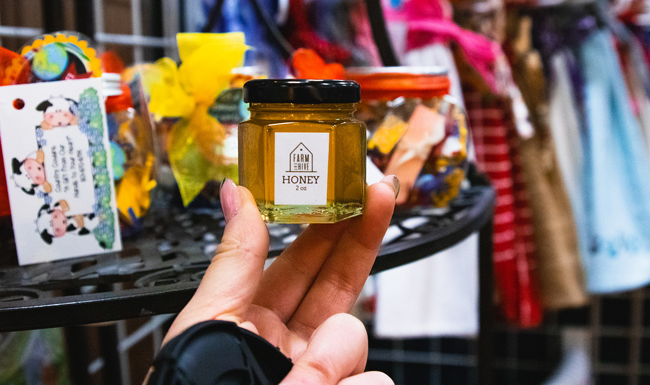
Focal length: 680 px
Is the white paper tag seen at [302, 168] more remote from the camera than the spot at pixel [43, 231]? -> No.
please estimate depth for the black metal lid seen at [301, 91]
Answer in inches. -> Depth: 10.1in.
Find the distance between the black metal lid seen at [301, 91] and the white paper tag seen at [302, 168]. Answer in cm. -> Looks like 2.9cm.
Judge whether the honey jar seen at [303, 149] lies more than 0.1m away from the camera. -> Yes.
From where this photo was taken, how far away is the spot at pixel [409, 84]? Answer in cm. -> 37.7cm, roughly.
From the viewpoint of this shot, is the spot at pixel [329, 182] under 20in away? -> Yes.
